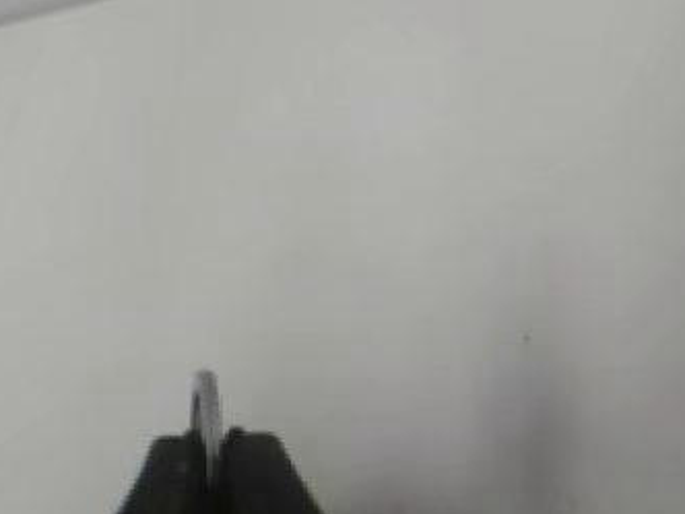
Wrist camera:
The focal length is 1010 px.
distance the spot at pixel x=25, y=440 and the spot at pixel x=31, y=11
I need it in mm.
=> 234
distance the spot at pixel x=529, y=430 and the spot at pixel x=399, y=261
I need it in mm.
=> 70
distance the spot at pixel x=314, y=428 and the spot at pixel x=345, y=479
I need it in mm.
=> 20
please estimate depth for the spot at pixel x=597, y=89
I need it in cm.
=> 32
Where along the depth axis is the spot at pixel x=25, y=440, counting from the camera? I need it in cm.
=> 35
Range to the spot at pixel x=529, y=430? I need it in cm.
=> 28
